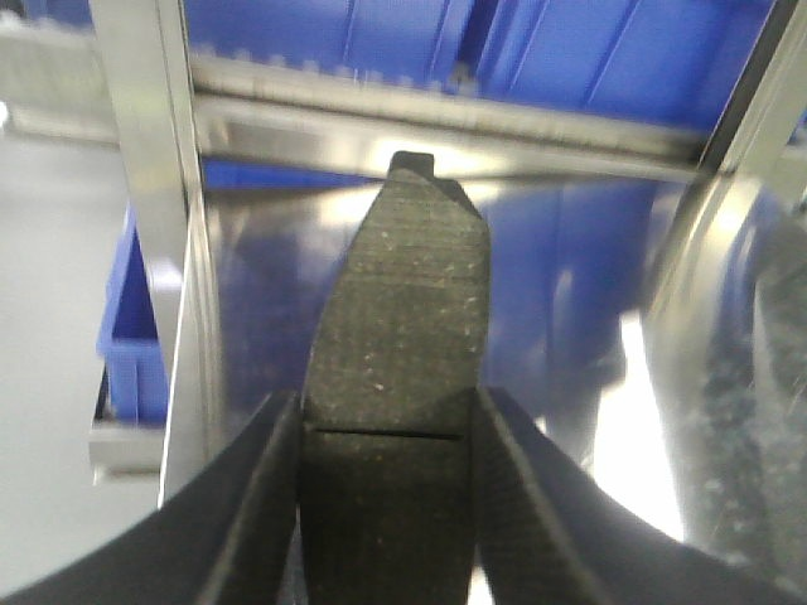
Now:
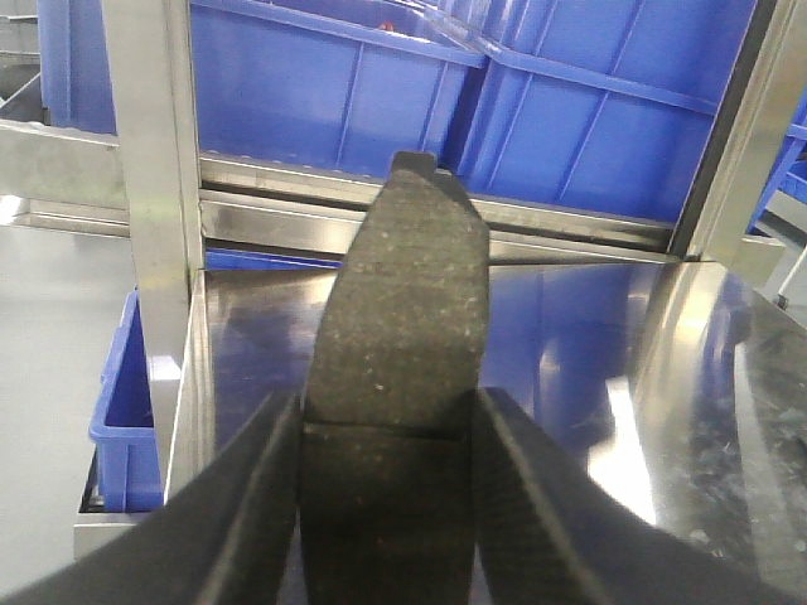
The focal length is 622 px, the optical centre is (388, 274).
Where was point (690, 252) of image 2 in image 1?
[723, 167]
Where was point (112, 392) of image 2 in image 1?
[117, 300]
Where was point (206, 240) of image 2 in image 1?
[201, 154]
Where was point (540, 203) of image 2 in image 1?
[565, 110]
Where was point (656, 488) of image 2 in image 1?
[672, 434]
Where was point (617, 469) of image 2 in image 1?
[632, 413]
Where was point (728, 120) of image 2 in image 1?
[779, 25]
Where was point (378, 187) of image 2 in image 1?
[389, 93]
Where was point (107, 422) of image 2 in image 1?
[115, 335]
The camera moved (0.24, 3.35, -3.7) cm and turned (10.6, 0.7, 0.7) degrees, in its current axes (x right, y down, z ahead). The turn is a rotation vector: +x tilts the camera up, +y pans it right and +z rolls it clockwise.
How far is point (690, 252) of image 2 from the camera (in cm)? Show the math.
Same point in image 1: (723, 167)
Lens distortion: small
With the camera's turn undone = (723, 167) rotated by (-10.6, -0.7, -0.7) degrees = (708, 279)
Parallax in y = 279 − 252 = 27 px
Pixels from centre = 279 − 274 = 5 px
Depth = (focal length × move down − pixels from centre × move ahead) / parallax = (622 × 3.35 − 5 × (-3.7)) / 27 = (2083.7 − (-18.5)) / 27 = 2102.2 / 27 = 77.9 cm
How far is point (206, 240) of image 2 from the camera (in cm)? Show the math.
Same point in image 1: (201, 154)
Lens distortion: small
With the camera's turn undone = (201, 154) rotated by (-10.6, -0.7, -0.7) degrees = (195, 273)
Parallax in y = 273 − 240 = 33 px
Pixels from centre = 273 − 274 = -1 px
Depth = (focal length × move down − pixels from centre × move ahead) / parallax = (622 × 3.35 − (-1) × (-3.7)) / 33 = (2083.7 − 3.7) / 33 = 2080 / 33 = 63.0 cm
